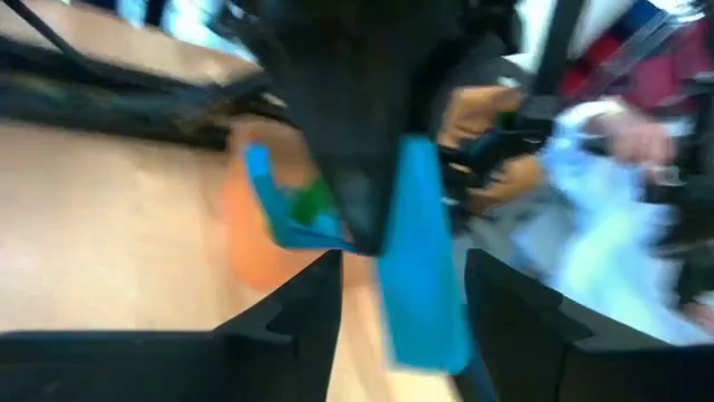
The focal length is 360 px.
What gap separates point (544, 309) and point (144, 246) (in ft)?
0.84

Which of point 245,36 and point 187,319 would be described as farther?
point 187,319

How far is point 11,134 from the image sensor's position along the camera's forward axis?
0.24 metres

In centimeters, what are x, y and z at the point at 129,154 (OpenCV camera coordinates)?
(-18.3, -4.0, 28.5)

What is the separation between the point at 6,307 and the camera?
0.19 m

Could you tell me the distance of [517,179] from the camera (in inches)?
40.57

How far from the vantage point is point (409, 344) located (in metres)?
0.13

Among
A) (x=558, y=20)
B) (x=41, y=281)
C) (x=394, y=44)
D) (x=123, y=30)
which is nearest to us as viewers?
(x=394, y=44)

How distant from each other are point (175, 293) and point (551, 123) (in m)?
0.52

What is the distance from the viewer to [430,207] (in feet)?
0.38

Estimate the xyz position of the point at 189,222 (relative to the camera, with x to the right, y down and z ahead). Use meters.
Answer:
(-0.132, 0.014, 0.278)

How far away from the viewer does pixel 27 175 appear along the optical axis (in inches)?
9.18

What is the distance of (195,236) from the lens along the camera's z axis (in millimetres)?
274

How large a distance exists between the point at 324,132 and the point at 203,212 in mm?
216

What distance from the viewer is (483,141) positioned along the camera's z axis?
1.886 feet

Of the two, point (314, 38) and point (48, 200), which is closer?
point (314, 38)

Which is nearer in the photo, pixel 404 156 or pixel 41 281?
pixel 404 156

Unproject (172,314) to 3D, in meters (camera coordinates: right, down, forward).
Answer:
(-0.121, 0.071, 0.230)

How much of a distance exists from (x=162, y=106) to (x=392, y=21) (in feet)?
0.86

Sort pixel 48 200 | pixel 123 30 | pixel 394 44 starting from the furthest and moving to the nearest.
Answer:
pixel 123 30 → pixel 48 200 → pixel 394 44

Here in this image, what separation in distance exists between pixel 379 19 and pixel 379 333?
0.27m

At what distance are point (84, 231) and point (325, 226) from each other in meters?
0.18

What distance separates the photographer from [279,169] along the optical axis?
359 millimetres
